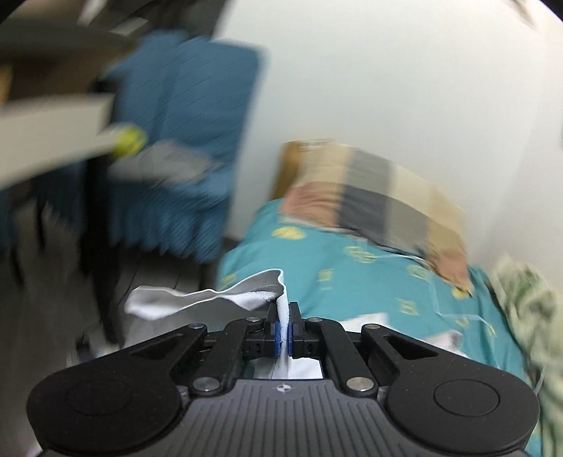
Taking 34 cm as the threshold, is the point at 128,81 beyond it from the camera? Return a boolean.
true
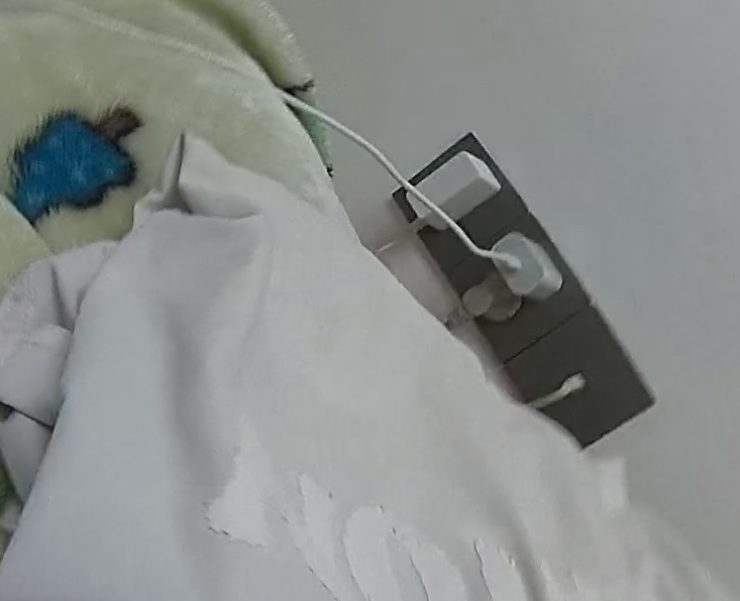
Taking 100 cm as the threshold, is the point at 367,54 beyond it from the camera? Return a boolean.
false
